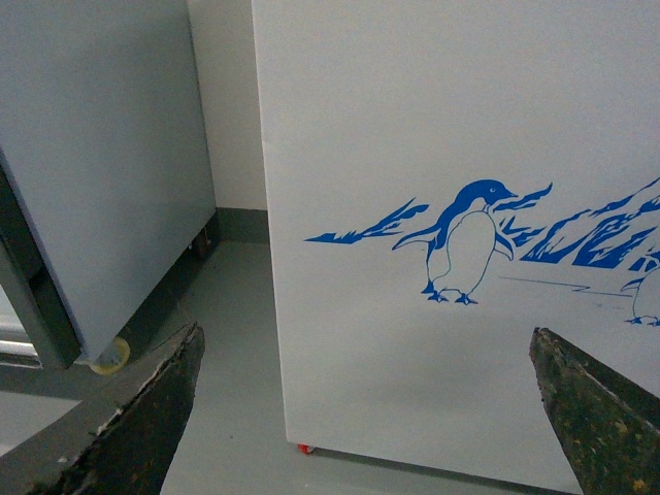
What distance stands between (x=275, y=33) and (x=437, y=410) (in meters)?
0.435

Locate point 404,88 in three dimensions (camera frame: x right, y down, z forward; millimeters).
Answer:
(57, -125, 311)

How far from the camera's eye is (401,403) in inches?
19.62

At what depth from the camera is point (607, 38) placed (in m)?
0.274

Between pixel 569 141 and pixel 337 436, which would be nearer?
pixel 569 141

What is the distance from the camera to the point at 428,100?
0.312 m

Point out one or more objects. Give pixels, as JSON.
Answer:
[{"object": "taller plain grey-white cabinet", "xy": [94, 166]}]

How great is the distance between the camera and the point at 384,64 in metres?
0.305

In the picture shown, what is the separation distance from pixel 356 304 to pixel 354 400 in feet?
0.507

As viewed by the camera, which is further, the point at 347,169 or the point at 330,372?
the point at 330,372

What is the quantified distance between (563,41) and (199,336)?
1.019 feet

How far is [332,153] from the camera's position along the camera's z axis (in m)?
0.348

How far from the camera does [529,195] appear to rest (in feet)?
1.106

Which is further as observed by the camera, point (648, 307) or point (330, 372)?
point (330, 372)

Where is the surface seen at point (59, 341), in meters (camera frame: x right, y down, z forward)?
(-0.389, 0.127, 0.586)

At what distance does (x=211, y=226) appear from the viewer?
42.89 inches

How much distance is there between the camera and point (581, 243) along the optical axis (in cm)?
35.1

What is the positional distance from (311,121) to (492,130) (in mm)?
142
